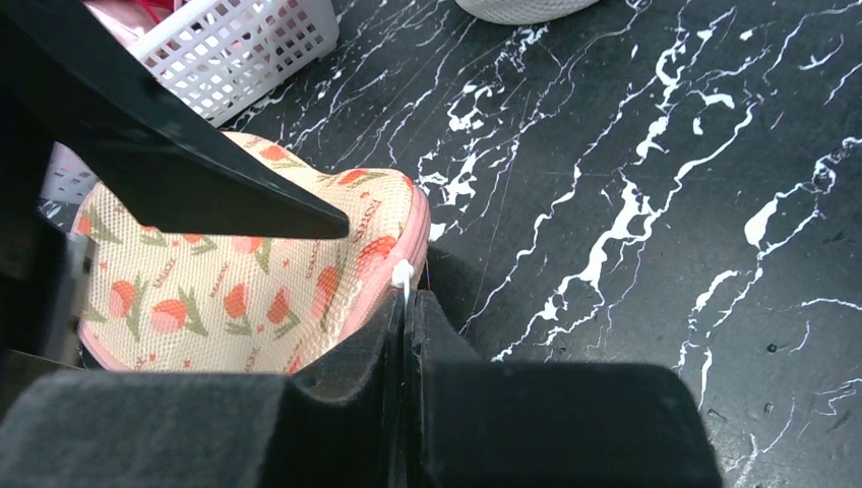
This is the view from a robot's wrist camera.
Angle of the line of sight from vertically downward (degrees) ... 32
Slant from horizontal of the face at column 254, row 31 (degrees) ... 71
